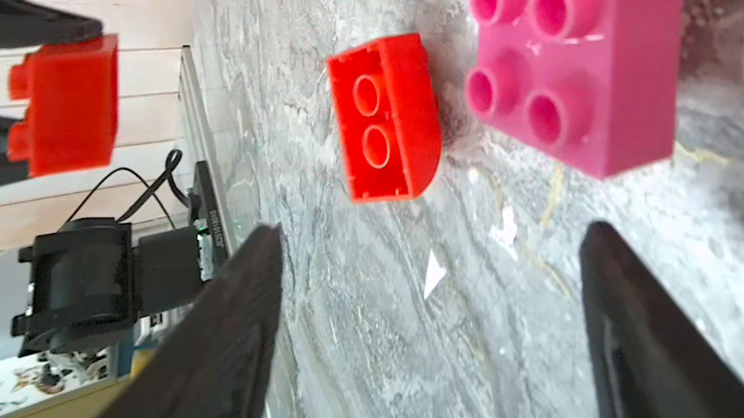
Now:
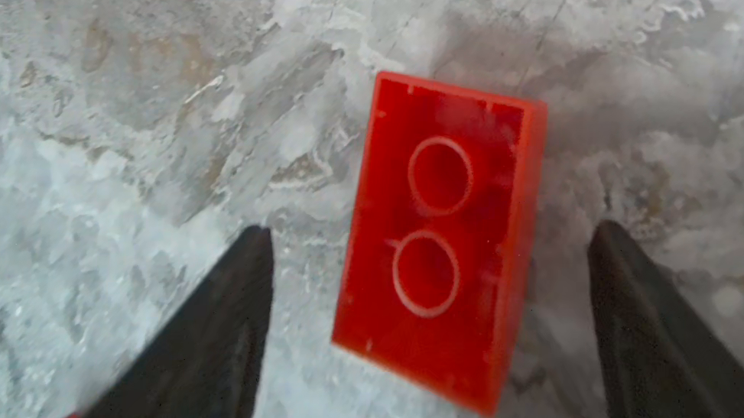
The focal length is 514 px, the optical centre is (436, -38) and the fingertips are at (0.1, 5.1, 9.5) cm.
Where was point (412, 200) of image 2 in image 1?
[359, 111]
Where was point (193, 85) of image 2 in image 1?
[318, 73]
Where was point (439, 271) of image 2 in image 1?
[381, 145]
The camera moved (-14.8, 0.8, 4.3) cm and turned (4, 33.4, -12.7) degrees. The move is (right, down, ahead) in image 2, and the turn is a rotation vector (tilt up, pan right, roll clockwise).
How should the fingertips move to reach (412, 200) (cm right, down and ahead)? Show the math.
Same point in image 1: (359, 111)
Lens distortion: small
Without the rotation = (359, 111) rotated by (-4, -33.4, 12.7) degrees = (-88, 142)
Shift in x = -88 − 412 = -500 px
Pixels from centre = -88 − 436 = -524 px
Depth = (focal length × move right − pixels from centre × move ahead) ÷ shift = (514 × (-14.8) − (-524) × 4.3) ÷ (-500) = (-7607.2 − (-2253.2)) ÷ (-500) = -5354 ÷ (-500) = 10.7 cm
Right of the camera ≈ -0.5 cm
Down from the camera ≈ 4.6 cm
From the fingertips = (right, down, depth) − fingertips = (-0.5, 4.6, 10.7) − (0.1, 5.1, 9.5) = (-0.6, -0.5, 1.2) cm
Between the fingers? maybe
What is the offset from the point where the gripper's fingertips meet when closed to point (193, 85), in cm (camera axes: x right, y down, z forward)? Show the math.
Same point in image 1: (318, 73)
Lens distortion: small
Without the rotation = (318, 73) rotated by (-4, -33.4, 12.7) degrees = (-152, 83)
Shift in x = -152 − 193 = -345 px
Pixels from centre = -152 − 436 = -588 px
Depth = (focal length × move right − pixels from centre × move ahead) ÷ shift = (514 × (-14.8) − (-588) × 4.3) ÷ (-345) = (-7607.2 − (-2528.4)) ÷ (-345) = -5078.8 ÷ (-345) = 14.7 cm
Right of the camera ≈ -6.9 cm
Down from the camera ≈ 3.3 cm
From the fingertips = (right, down, depth) − fingertips = (-6.9, 3.3, 14.7) − (0.1, 5.1, 9.5) = (-7.0, -1.8, 5.2) cm
Between the fingers? no
